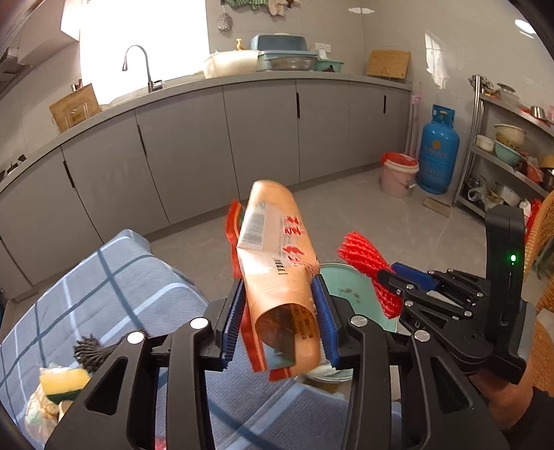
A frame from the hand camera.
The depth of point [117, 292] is 25.5 cm.
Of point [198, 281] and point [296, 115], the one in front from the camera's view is point [198, 281].
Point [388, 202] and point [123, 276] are 141.8 cm apart.
